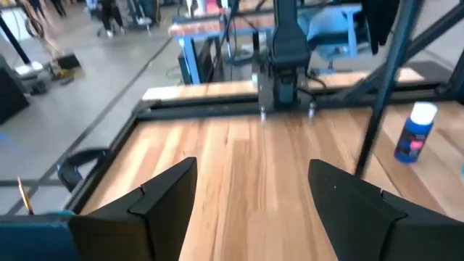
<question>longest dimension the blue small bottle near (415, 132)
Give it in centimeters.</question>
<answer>10.4 centimeters</answer>
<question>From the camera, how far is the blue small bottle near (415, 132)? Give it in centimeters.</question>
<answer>35.1 centimeters</answer>
